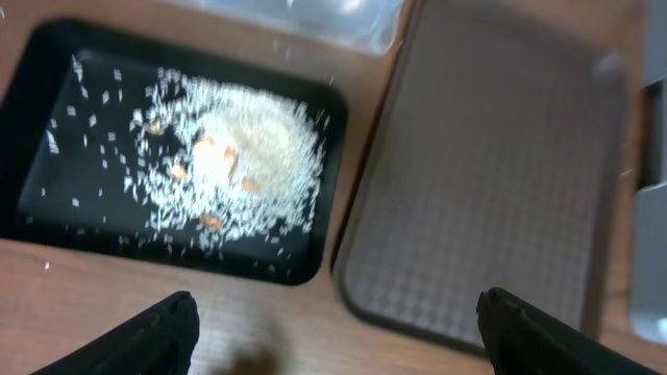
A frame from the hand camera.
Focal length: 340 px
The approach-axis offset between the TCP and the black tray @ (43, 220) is seventeen centimetres.
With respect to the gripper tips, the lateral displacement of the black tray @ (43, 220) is twenty-five centimetres left.
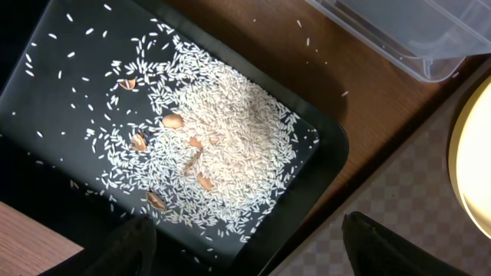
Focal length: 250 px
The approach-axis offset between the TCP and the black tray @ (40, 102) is thirteen centimetres.
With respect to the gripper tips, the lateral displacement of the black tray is eighteen centimetres left.
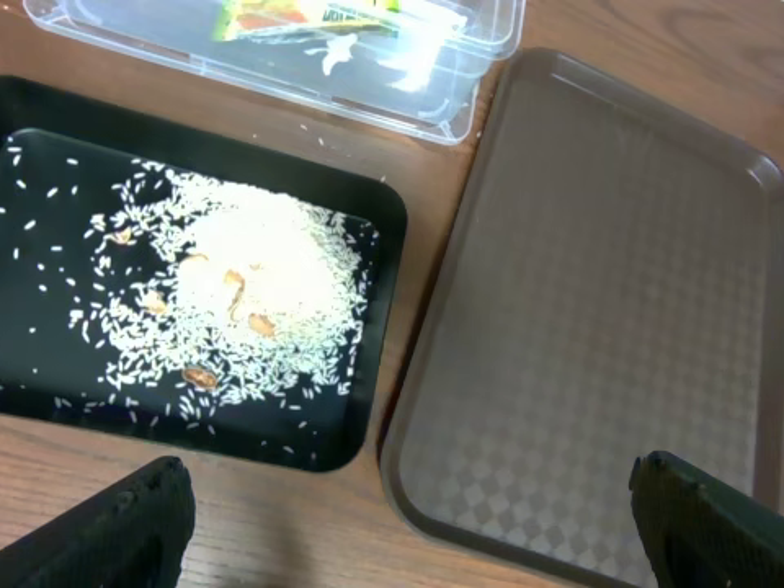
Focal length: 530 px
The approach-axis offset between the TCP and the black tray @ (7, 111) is twenty-seven centimetres.
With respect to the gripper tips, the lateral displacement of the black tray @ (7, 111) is twenty-five centimetres left.
